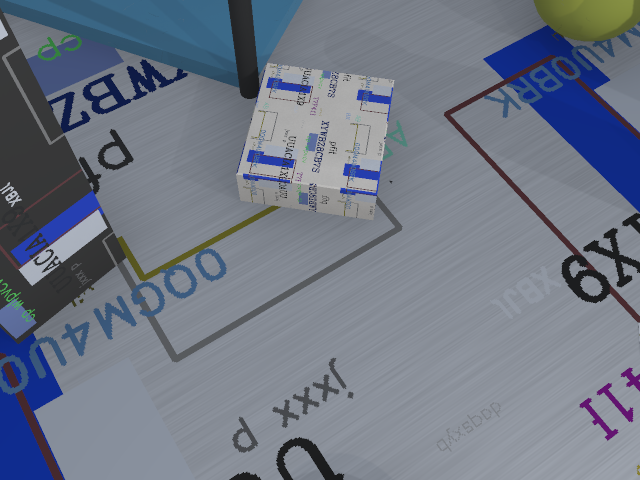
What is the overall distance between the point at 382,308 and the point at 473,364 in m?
0.06

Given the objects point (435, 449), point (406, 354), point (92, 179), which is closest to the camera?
point (435, 449)

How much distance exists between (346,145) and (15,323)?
0.638 feet

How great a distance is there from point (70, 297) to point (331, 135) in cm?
16.5

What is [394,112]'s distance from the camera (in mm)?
432

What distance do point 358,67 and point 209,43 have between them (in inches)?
3.81

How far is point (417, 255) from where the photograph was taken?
0.38 metres

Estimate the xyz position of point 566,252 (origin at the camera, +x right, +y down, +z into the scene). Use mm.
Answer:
(137, 7, 385)

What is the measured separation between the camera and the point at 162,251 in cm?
38.3

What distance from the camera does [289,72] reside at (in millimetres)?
410

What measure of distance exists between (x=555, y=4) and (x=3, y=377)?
0.38 meters

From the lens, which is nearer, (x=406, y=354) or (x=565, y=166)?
(x=406, y=354)

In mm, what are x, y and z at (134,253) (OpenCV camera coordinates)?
(-102, 7, 382)

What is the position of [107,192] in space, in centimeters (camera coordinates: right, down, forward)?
(-12.3, -2.8, 40.1)

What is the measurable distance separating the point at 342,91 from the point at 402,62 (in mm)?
70

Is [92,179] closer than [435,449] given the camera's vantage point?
No

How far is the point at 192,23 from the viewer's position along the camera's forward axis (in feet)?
1.47

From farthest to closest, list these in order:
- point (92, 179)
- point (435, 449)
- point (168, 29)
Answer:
point (168, 29)
point (92, 179)
point (435, 449)

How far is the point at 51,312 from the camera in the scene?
1.178 ft

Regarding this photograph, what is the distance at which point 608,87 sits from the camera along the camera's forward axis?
44.4 centimetres

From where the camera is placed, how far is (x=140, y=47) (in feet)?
1.46

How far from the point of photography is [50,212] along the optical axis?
0.31 metres
